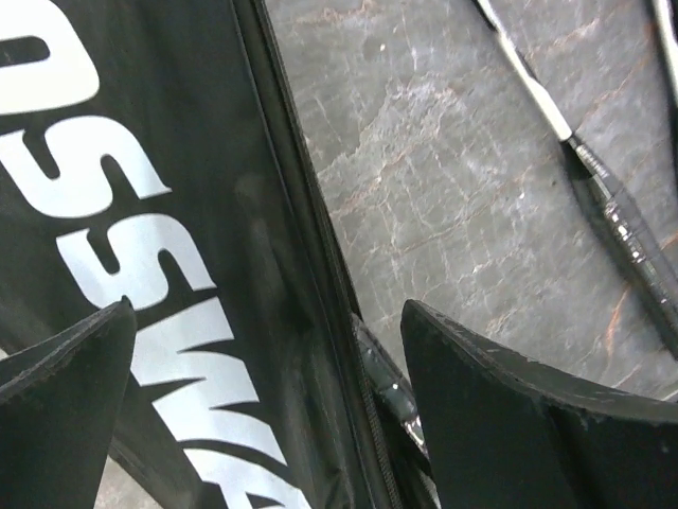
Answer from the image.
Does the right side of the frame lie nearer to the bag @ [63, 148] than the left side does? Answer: no
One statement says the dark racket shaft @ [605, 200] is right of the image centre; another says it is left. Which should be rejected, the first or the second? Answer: the second
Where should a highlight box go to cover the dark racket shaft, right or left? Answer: right
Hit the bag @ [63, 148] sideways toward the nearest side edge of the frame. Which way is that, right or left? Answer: left
